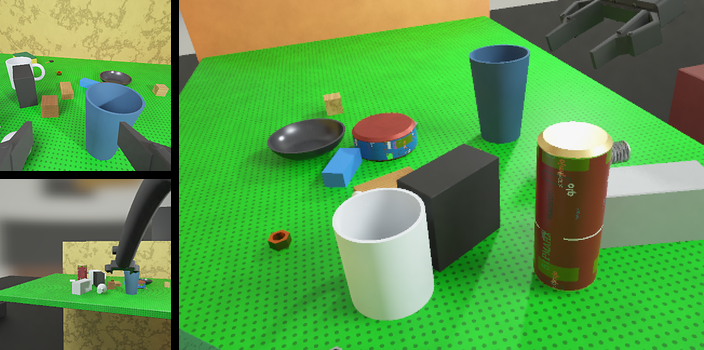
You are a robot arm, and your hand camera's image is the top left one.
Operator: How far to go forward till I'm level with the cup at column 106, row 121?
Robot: 35 millimetres
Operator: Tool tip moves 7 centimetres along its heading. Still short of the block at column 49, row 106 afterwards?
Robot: yes
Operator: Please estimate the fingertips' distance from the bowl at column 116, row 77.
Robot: 396 millimetres
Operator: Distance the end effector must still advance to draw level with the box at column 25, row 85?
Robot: 184 millimetres
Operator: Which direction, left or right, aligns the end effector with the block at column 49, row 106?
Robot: left
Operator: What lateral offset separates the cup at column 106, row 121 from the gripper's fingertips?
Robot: right by 40 millimetres
